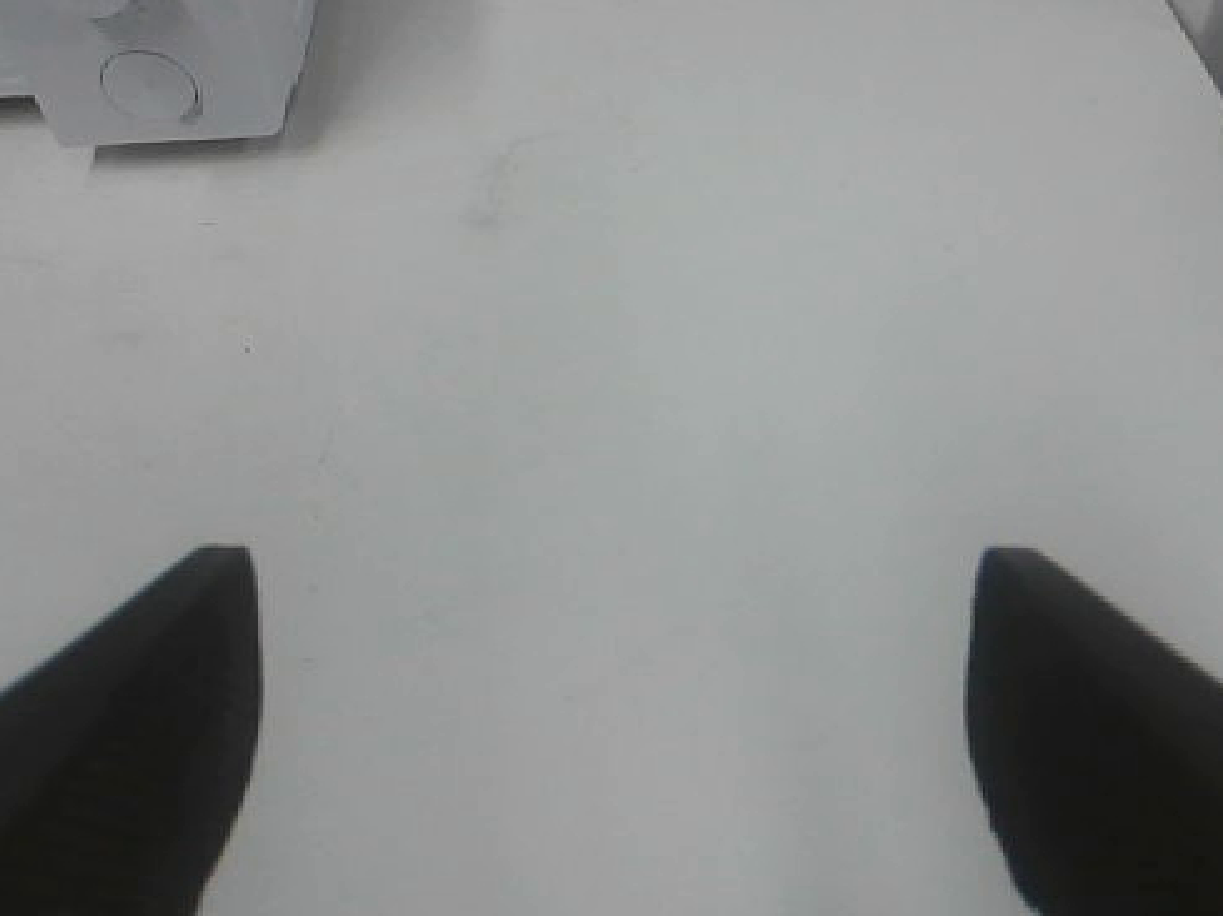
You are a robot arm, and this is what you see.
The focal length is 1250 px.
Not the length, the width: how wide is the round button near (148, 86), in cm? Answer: Approx. 3.6 centimeters
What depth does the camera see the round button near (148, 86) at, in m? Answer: Approx. 0.497 meters
